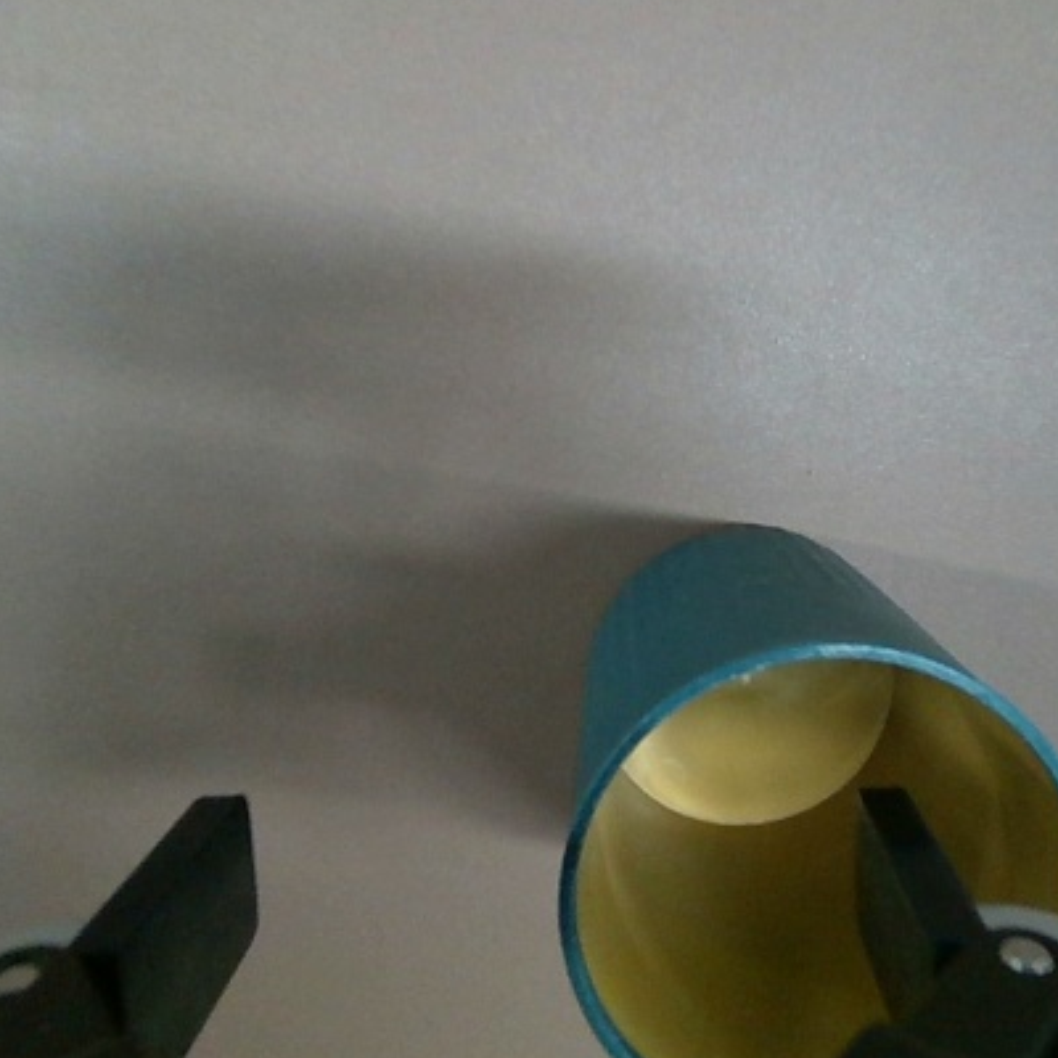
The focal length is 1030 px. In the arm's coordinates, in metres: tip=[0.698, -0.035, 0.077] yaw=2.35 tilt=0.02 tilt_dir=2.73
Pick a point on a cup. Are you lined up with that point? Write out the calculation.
Cup: at (741, 644)
Where the gripper would land: (558, 805)
Offset right in the image ~ 0.030 m
Offset up in the image ~ 0.026 m
Image right, in the arm's axes = (cos(yaw), sin(yaw)) = (cos(2.35), sin(2.35)) = (-0.703, 0.711)
Image up, in the arm's axes = (-sin(yaw), cos(yaw)) = (-0.711, -0.703)
Move = offset right * image right + offset up * image up = 0.030 * (-0.703, 0.711) + 0.026 * (-0.711, -0.703) = (-0.040, 0.003) m
New position = tip + move = (0.698, -0.035) + (-0.040, 0.003) = (0.658, -0.032) m
Distance to move = sqrt((-0.040)**2 + 0.003**2) = 0.040 m
Lined up (within 0.02 m)? 0.040 >= 0.02, so no
